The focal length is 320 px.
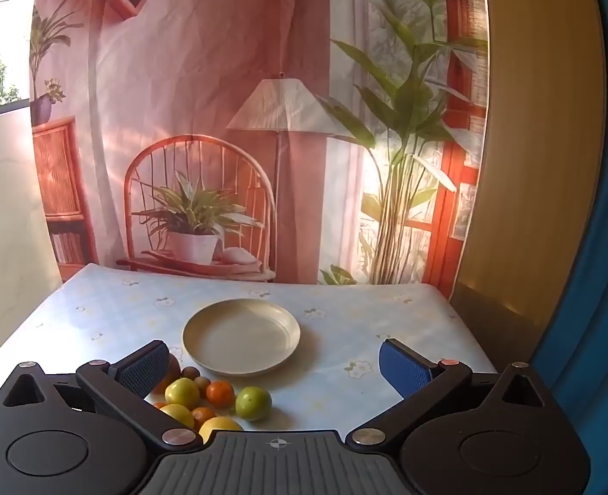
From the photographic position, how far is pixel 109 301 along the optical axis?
2.043 ft

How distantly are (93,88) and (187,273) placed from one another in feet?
1.941

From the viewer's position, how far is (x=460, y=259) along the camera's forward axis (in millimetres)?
840

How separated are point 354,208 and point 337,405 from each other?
1.620ft

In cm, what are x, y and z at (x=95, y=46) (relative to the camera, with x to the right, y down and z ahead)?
(-52.6, -54.1, 59.8)

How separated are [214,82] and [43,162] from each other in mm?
592

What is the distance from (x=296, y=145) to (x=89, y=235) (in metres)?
0.665

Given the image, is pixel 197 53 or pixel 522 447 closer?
pixel 522 447

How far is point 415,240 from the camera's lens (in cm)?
82.2

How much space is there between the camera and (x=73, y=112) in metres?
0.670

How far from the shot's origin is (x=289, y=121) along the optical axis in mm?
706

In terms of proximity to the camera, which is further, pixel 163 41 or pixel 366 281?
pixel 366 281

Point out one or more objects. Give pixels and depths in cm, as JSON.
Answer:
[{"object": "printed cloth backdrop", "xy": [202, 136], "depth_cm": 71.8}, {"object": "cream plate", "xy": [242, 335], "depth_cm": 55.6}]

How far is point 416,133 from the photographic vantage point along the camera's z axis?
715 millimetres

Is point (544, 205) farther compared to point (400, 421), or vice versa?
point (544, 205)

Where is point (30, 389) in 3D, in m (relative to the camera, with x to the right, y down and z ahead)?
(-0.078, 0.040, 0.061)

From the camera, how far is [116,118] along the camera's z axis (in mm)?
689

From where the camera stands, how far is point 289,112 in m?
0.698
